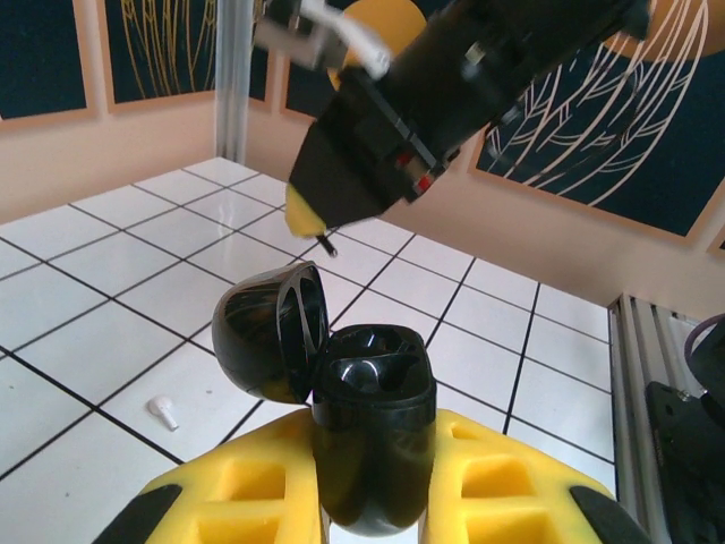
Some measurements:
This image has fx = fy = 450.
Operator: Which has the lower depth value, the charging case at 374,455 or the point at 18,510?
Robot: The charging case at 374,455.
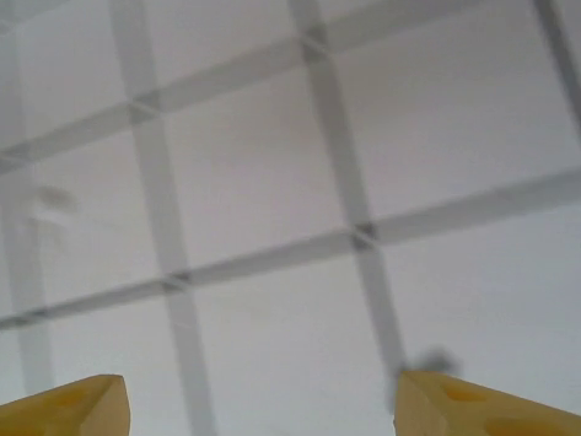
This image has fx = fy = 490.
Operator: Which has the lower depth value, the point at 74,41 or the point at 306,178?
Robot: The point at 306,178.
